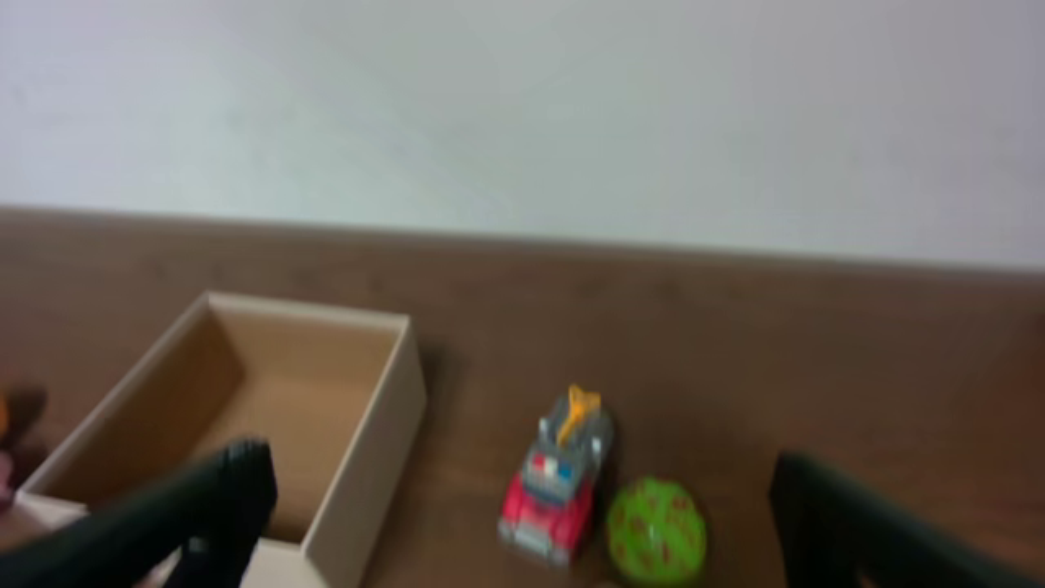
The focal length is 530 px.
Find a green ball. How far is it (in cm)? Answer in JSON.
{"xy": [658, 530], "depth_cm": 32.3}
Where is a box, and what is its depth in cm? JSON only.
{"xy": [291, 373], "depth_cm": 49.4}
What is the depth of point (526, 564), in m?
0.369
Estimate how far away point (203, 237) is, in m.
0.676
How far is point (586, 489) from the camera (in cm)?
35.5
